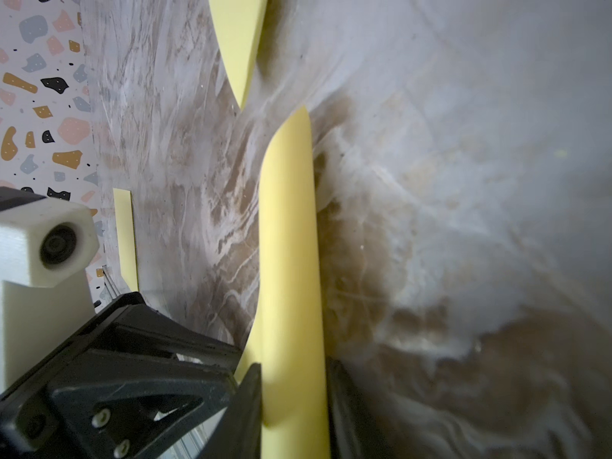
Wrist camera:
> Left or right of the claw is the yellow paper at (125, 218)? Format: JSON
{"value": "left"}
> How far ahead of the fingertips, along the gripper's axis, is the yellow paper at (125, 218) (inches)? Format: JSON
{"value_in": 10.9}
